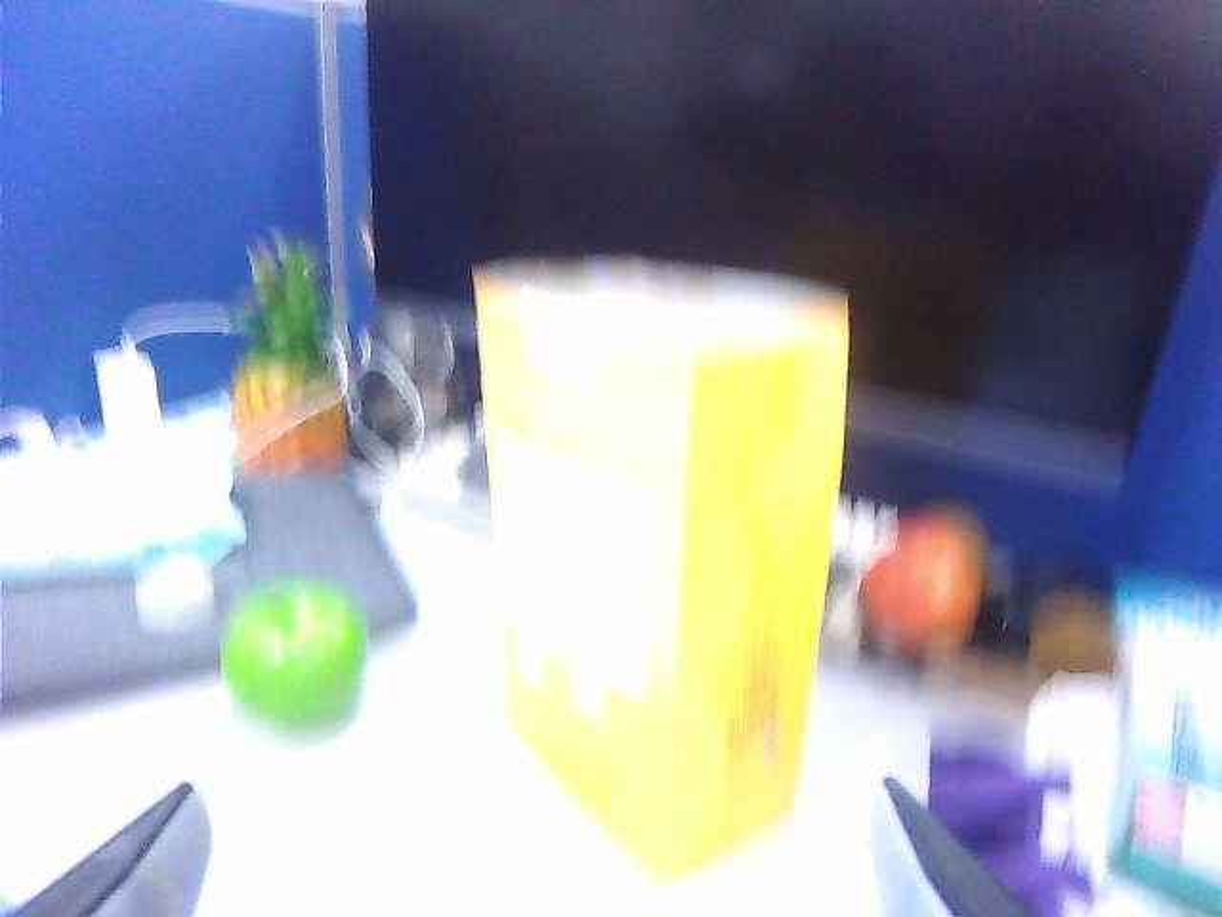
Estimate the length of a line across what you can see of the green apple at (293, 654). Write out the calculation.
Real span ≈ 7.8 cm
Endpoints: (222, 654), (365, 654)
Apparent span = 365 - 222 = 143 px
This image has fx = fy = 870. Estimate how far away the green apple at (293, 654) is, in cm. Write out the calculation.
Depth = focal length × real span / apparent span = 870 × 7.8 / 143 = 47.5 cm
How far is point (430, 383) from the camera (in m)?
0.86
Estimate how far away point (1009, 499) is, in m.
0.69
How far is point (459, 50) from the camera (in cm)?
67.3
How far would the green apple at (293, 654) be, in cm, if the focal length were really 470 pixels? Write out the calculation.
Depth = focal length × real span / apparent span = 470 × 7.8 / 143 = 25.6 cm
